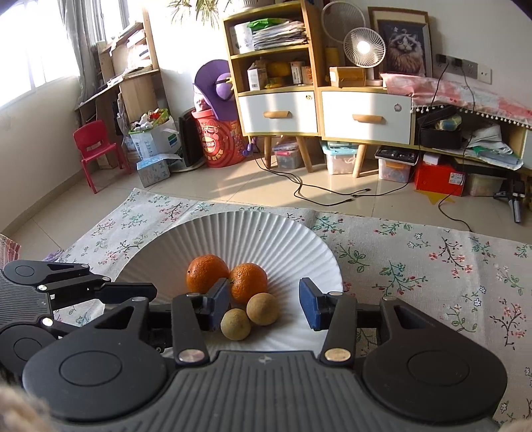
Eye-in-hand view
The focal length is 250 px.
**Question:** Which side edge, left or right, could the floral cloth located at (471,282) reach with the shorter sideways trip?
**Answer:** right

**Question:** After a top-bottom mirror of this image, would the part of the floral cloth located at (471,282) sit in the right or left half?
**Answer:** right

